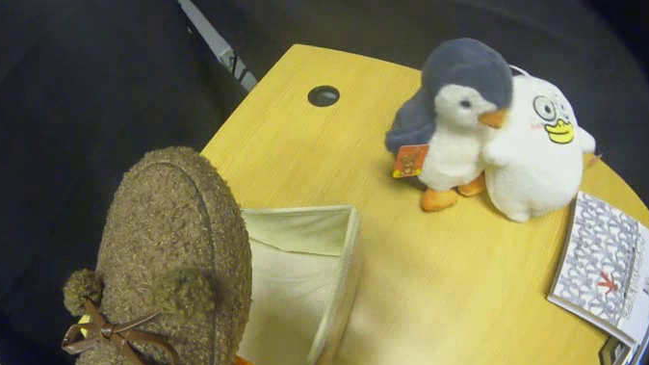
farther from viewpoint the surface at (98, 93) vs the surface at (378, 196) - the surface at (98, 93)
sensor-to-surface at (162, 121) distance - 80 centimeters
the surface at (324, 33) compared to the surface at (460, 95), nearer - the surface at (460, 95)
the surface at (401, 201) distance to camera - 42 centimeters
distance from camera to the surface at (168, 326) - 9 centimeters
